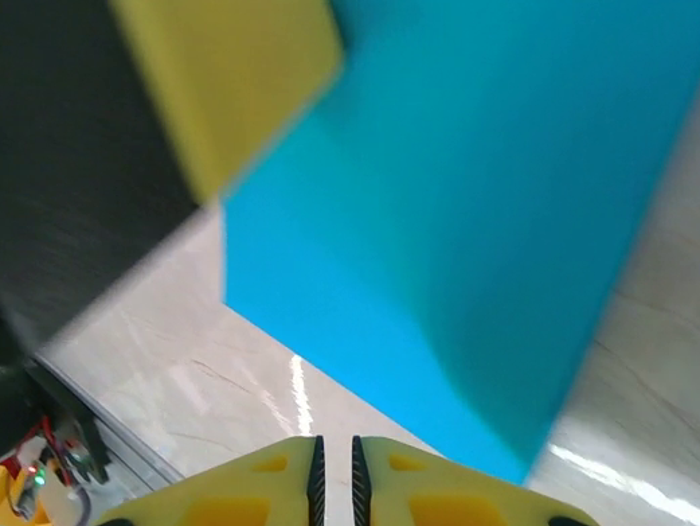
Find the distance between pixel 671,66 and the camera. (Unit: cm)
6.5 cm
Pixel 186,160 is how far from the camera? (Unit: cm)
7.0 cm
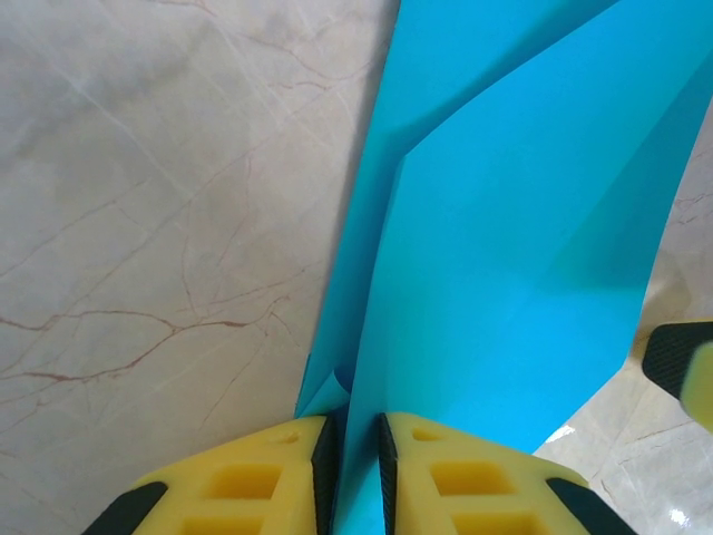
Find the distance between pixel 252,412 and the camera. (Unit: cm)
8.4 cm
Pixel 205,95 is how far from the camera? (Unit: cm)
6.6 cm
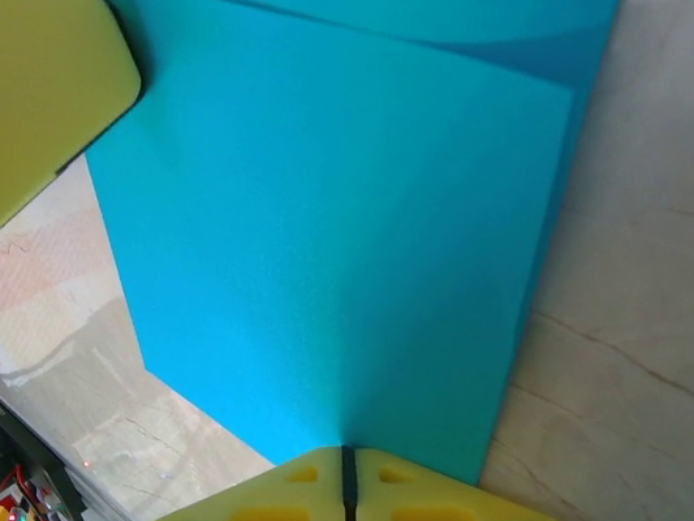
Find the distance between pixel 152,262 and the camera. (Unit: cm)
10.9 cm
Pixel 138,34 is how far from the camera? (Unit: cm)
7.8 cm
